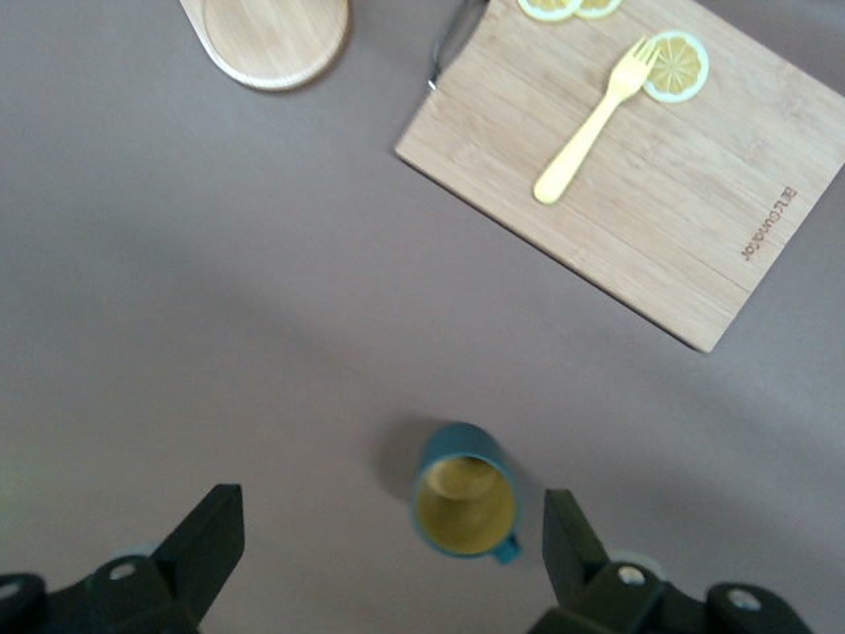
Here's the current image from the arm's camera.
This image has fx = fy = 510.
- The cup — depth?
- About 18.1in
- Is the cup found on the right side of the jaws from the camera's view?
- Yes
